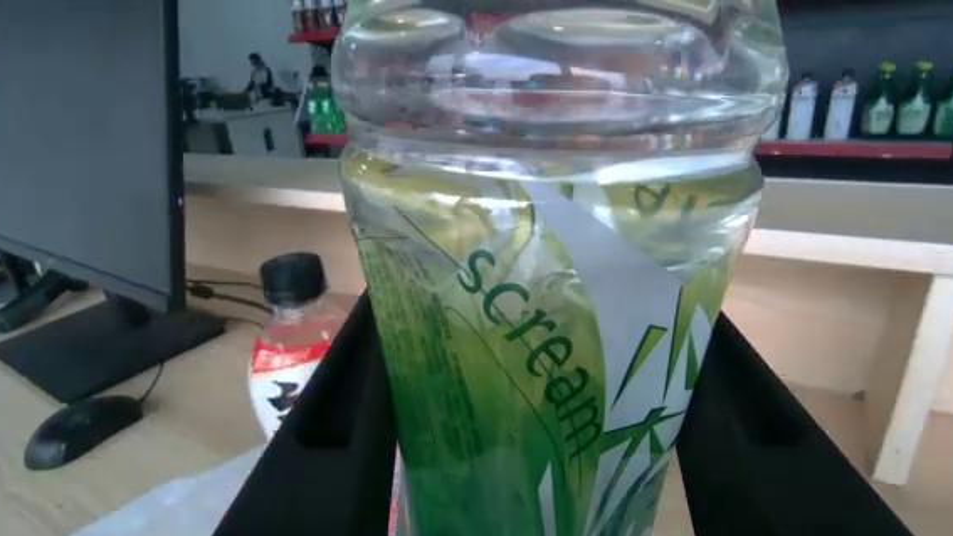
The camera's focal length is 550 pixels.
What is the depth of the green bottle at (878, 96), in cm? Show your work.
Actual size ≈ 17.1 cm
Edges: (878, 73), (878, 136)
Size in pixels = 136 - 73 = 63 px
Depth = focal length · actual size / size in pixels = 550 · 17.1 / 63 = 149.3 cm
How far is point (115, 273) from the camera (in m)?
0.49
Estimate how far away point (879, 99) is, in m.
1.43
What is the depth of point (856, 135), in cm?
149.8
